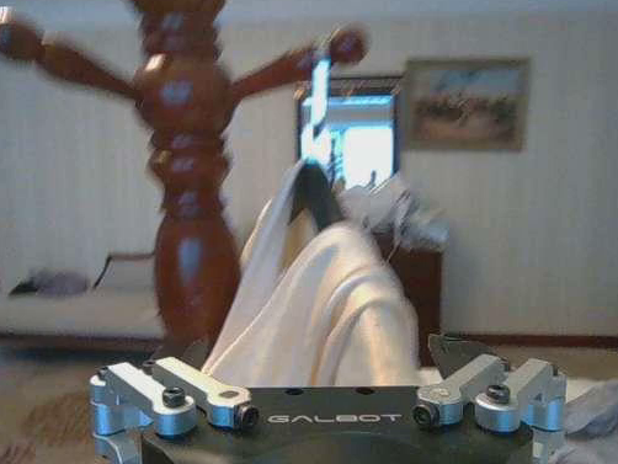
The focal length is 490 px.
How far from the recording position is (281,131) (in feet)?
11.108

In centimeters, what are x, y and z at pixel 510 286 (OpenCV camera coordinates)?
(142.2, 38.3, 346.5)

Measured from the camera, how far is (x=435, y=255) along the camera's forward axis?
295.5cm

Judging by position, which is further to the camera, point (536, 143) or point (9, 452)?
point (536, 143)

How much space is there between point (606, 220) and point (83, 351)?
12.245ft

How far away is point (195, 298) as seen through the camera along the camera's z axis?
413mm

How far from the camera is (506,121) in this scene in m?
3.311

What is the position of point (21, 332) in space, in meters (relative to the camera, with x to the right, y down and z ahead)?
(-1.790, 0.629, 2.945)

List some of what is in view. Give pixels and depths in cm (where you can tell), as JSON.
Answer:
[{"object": "wooden coat stand", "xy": [184, 142], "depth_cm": 40.1}, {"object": "clothes hanger", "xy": [314, 185]}]

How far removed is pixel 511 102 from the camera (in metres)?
3.292

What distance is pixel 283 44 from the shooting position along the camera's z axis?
3.309 metres

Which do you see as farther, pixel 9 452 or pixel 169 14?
pixel 9 452

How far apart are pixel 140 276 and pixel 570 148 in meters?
3.128

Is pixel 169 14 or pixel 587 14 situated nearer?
pixel 169 14

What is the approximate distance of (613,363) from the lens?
3.234m

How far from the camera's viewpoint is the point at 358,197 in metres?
3.121

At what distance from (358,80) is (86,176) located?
2.086 metres

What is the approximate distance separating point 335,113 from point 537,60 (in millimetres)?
1380
